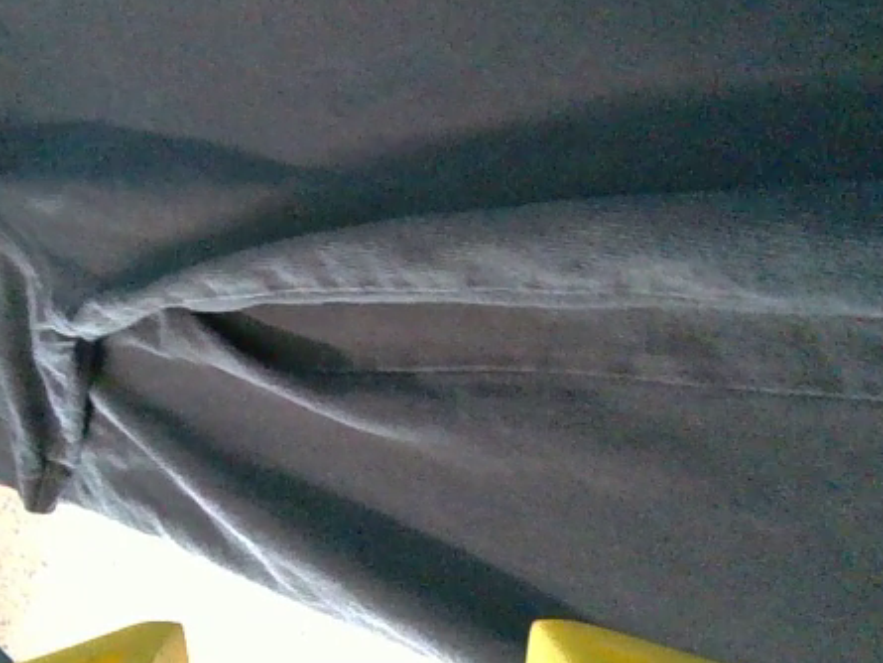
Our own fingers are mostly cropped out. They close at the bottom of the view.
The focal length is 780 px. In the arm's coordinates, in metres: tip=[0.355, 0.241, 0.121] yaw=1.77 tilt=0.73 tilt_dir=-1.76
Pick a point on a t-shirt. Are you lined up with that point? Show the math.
T-shirt: pixel (503, 183)
Spot straight below the gripper: (665, 442)
Gap right in the picture ≈ -0.041 m
Gap up in the picture ≈ 0.058 m
Picture right, in the arm's axes = (cos(yaw), sin(yaw)) = (cos(1.77), sin(1.77)) = (-0.198, 0.980)
Picture up, in the arm's axes = (-sin(yaw), cos(yaw)) = (-0.980, -0.198)
Move = gap right × picture right + gap up × picture up = -0.041 × (-0.198, 0.980) + 0.058 × (-0.980, -0.198) = (-0.049, -0.052) m
Target = tip + move = (0.355, 0.241) + (-0.049, -0.052) = (0.306, 0.189) m
Length of the move = √((-0.049)² + (-0.052)²) = 0.071 m
Lined up (within 0.02 m)? 0.071 ≥ 0.02, so no
